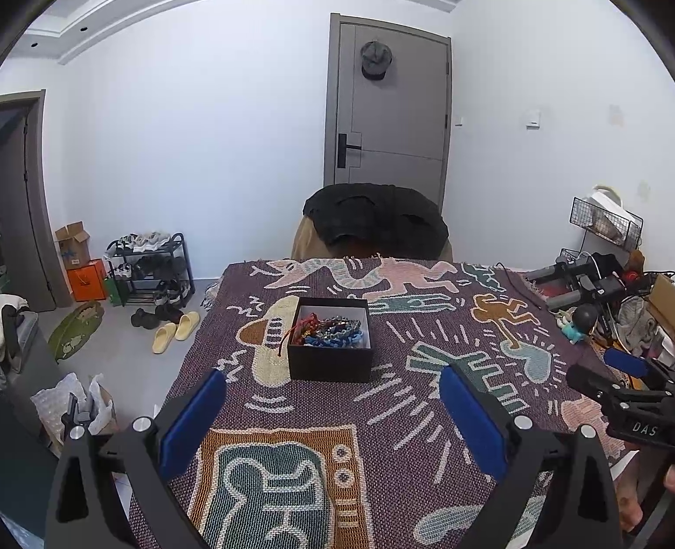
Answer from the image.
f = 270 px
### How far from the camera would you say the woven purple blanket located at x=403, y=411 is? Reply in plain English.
It's roughly 28.8cm from the lens.

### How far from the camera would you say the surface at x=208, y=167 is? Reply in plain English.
It's roughly 156.6cm from the lens.

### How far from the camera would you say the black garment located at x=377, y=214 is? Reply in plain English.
It's roughly 82.7cm from the lens.

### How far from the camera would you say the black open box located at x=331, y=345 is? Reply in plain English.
It's roughly 33.6cm from the lens.

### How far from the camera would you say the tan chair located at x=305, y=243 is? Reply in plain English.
It's roughly 79.1cm from the lens.

